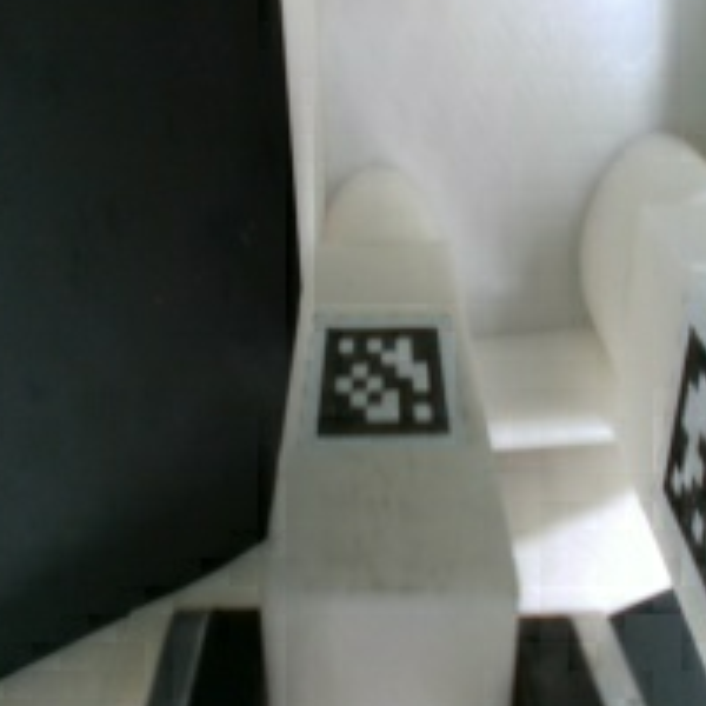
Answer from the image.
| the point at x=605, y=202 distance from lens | 14.0 centimetres |
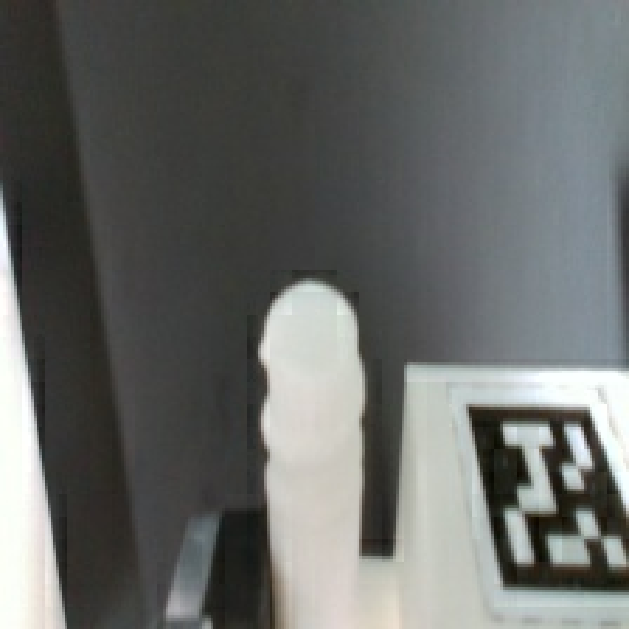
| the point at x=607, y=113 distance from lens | 16.1 centimetres |
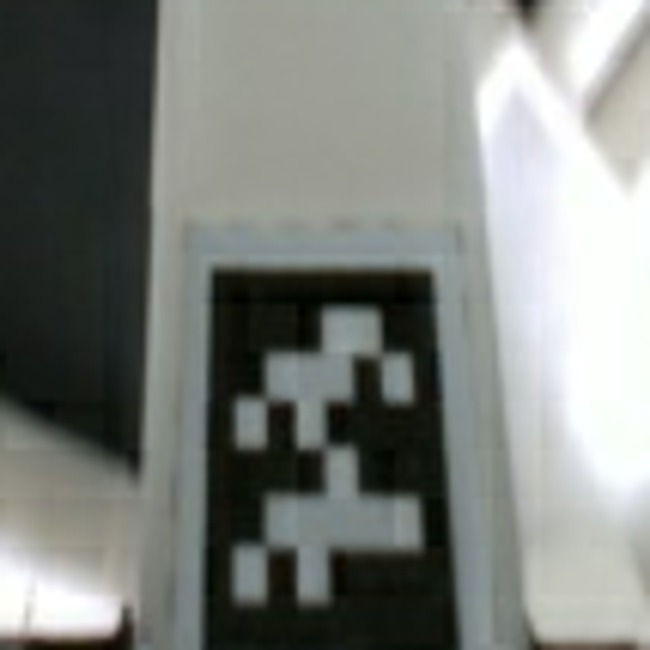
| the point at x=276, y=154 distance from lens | 8.4 centimetres |
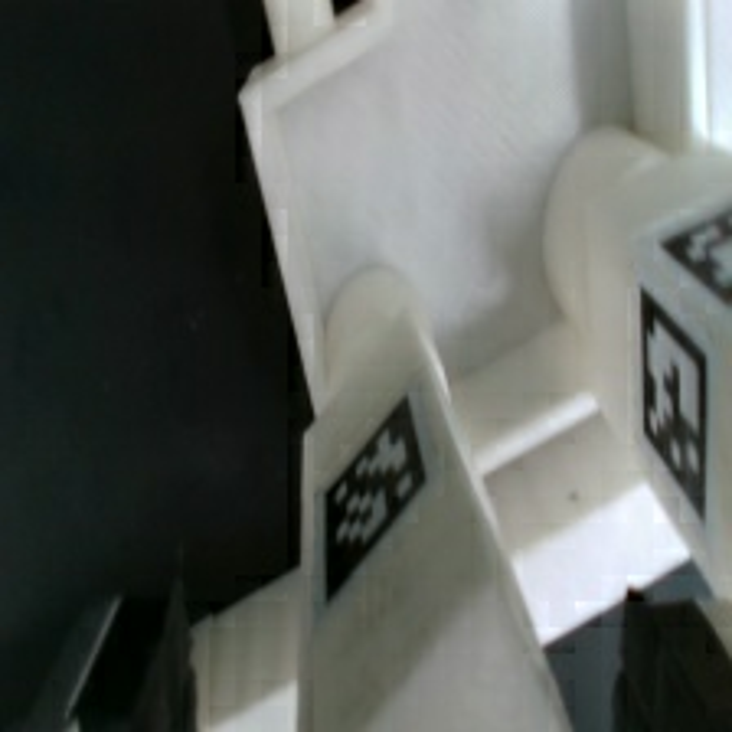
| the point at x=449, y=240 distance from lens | 15.2 centimetres |
